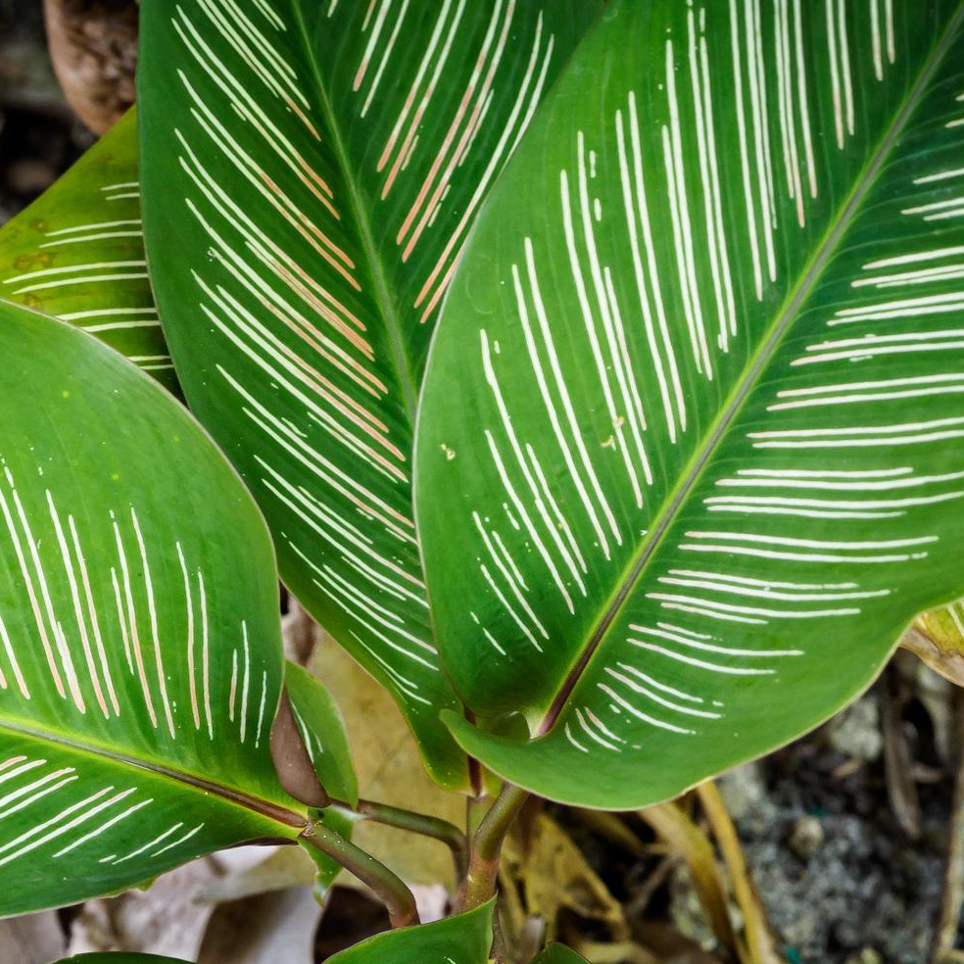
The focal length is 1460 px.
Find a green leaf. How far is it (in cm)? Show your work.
Pixel: (84, 254)
Edge pixels: (65, 171), (168, 389)
Size in the image = sqrt((168 - 65)^2 + (389 - 171)^2) = 241 px
Actual size ≈ 6.6 cm
Distance from the camera = focal length * actual size / size in the image = 1460 * 6.6 / 241 = 40.0 cm
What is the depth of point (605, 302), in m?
0.305
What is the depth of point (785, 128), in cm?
29.6
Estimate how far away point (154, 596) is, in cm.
32.5
